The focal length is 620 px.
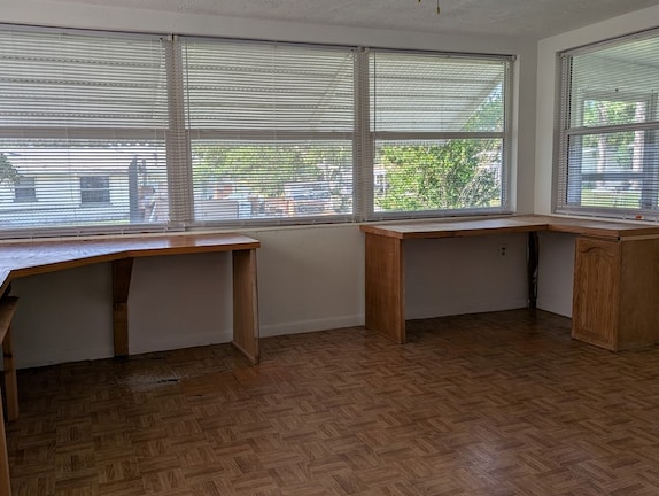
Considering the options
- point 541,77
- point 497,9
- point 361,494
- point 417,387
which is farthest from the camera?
point 541,77

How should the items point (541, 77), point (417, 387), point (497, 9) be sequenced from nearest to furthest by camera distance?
1. point (417, 387)
2. point (497, 9)
3. point (541, 77)

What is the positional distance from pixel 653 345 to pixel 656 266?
1.85 feet

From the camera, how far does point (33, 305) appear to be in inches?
162

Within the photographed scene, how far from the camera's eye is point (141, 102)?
14.1ft

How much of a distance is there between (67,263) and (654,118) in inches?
163

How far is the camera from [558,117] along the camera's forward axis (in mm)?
5340

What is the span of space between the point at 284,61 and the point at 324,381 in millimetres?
2429

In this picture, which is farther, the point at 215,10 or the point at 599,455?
the point at 215,10

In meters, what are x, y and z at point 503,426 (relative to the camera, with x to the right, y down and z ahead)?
(0.87, 0.90, 3.10)

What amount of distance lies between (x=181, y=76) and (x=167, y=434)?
2545 millimetres

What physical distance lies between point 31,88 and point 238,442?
2.70 metres

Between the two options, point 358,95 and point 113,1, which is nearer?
point 113,1

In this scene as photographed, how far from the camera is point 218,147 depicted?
455cm

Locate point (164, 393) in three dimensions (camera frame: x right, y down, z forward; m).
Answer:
(-0.97, 0.86, 3.61)

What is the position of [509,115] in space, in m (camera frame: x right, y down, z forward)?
(1.60, -1.18, 5.50)

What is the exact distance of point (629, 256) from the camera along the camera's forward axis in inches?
167

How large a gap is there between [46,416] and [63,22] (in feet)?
8.19

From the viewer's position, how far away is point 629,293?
4281 millimetres

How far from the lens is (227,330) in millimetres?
4686

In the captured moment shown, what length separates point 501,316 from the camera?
17.7 ft

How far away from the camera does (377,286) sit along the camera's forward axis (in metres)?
4.84

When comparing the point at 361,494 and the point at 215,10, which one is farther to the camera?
the point at 215,10
